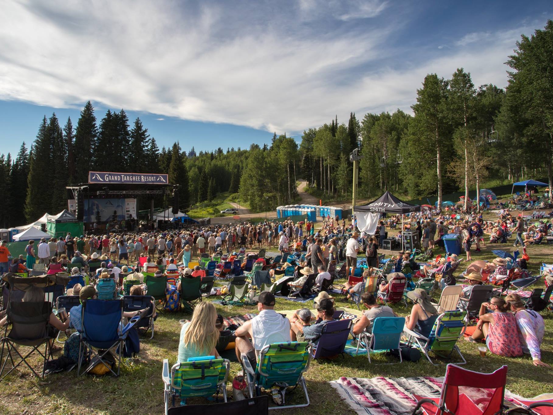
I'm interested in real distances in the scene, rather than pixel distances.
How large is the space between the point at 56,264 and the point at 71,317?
21.6ft

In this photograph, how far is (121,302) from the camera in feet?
13.3

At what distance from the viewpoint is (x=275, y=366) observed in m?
3.38

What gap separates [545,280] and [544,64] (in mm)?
24322

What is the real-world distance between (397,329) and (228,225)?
22.3 meters

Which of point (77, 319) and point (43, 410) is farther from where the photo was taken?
point (77, 319)

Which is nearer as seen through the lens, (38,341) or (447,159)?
(38,341)

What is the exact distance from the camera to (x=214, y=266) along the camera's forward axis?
36.2 ft

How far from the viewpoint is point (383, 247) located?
15833 millimetres

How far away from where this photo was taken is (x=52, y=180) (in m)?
45.8

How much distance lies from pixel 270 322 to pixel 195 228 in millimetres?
25431

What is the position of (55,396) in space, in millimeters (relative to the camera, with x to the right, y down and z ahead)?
(-2360, 2017, 3592)

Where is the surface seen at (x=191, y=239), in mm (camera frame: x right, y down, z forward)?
(-4206, 1581, 16718)

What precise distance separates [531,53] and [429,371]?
3054 centimetres

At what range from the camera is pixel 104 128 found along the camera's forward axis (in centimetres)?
4464

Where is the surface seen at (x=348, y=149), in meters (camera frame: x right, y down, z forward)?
(12.58, -10.07, 58.90)

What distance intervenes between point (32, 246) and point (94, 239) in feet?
11.6

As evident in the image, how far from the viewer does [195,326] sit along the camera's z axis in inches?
135

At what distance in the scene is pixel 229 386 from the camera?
3.89 m

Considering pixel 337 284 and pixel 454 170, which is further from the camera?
pixel 454 170

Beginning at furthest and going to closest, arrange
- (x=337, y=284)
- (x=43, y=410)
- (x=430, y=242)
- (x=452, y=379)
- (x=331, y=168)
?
(x=331, y=168) > (x=430, y=242) > (x=337, y=284) > (x=43, y=410) > (x=452, y=379)

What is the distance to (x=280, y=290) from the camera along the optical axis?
879 cm

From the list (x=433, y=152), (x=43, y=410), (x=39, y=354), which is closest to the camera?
(x=43, y=410)
